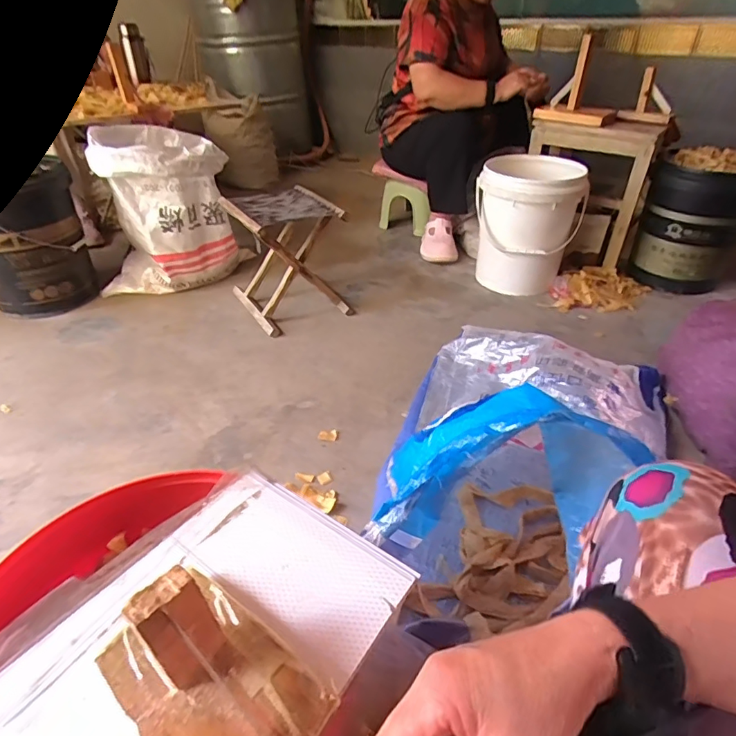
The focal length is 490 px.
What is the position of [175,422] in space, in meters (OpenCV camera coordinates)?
(-0.413, 0.116, 1.040)

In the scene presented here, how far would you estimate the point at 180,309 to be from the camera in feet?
4.662

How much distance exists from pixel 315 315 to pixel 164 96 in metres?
0.910

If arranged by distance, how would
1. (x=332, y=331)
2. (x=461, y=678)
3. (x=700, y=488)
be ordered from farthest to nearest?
(x=332, y=331) → (x=700, y=488) → (x=461, y=678)

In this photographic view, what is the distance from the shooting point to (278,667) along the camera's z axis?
0.308m

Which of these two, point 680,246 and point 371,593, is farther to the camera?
point 680,246

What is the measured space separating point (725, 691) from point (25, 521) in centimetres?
97.8

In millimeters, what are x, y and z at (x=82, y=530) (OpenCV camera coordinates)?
(-261, 148, 443)

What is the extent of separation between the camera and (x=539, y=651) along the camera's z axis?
244mm

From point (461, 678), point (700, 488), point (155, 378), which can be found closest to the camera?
point (461, 678)

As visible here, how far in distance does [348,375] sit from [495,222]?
1.978ft

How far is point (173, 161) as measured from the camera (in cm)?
130.5

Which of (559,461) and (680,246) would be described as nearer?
(559,461)

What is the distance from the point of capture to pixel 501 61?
1484 millimetres

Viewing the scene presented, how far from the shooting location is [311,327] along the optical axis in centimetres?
132.5

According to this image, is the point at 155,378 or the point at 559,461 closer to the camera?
the point at 559,461

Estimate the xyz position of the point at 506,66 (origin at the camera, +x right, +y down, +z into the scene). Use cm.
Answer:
(42.7, -93.0, 149.5)

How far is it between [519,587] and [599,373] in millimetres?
455

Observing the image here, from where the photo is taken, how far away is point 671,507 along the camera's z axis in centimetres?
35.1

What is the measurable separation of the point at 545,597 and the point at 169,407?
2.725ft

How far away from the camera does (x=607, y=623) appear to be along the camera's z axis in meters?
0.253

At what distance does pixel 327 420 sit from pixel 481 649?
2.670ft

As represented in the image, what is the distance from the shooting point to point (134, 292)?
4.905 ft
